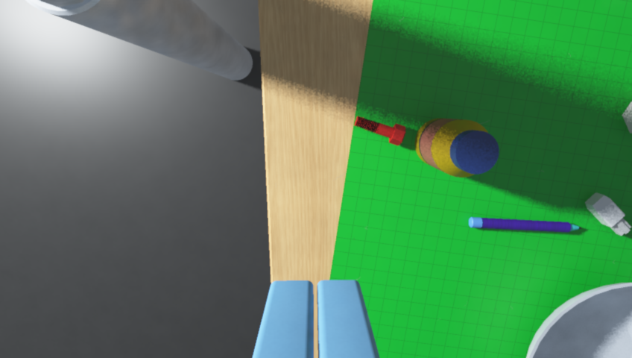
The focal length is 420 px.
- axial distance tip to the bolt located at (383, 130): 26.5 cm.
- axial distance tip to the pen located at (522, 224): 26.9 cm.
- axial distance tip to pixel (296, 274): 28.0 cm.
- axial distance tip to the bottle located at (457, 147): 18.6 cm.
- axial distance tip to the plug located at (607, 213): 26.3 cm.
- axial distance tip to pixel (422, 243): 27.9 cm.
